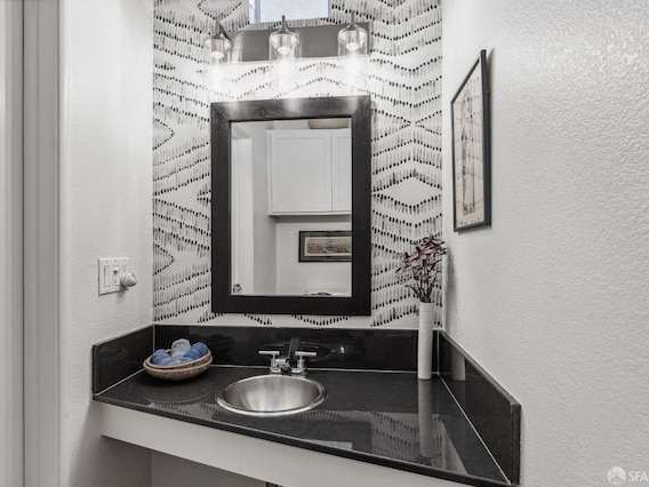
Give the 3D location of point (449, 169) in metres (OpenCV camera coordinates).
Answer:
(0.44, -0.26, 1.33)

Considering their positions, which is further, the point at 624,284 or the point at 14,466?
the point at 14,466

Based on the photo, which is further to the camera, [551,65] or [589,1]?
[551,65]

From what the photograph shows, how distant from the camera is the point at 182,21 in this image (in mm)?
1561

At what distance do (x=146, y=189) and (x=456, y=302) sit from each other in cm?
127

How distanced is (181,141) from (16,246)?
72 centimetres

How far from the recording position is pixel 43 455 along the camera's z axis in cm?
107

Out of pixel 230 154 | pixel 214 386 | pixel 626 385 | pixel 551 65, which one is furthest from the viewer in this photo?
pixel 230 154

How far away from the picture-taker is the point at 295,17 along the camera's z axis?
1539 millimetres

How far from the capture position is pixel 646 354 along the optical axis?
0.40 metres

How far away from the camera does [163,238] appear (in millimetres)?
1565

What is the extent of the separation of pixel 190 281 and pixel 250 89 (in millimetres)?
834

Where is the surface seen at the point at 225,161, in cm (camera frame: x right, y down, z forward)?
(-41, -34, 153)

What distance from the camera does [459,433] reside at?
0.95m

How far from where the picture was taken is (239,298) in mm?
1521

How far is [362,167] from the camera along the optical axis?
4.82 feet

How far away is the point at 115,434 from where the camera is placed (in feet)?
4.01

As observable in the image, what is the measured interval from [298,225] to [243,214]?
24 centimetres

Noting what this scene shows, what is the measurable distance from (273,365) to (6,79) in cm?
122

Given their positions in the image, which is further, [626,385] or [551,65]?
[551,65]

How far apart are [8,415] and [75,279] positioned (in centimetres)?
40

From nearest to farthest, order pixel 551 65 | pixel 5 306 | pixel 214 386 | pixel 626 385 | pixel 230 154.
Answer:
pixel 626 385 → pixel 551 65 → pixel 5 306 → pixel 214 386 → pixel 230 154

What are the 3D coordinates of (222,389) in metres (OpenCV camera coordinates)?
(-0.35, 0.50, 1.29)
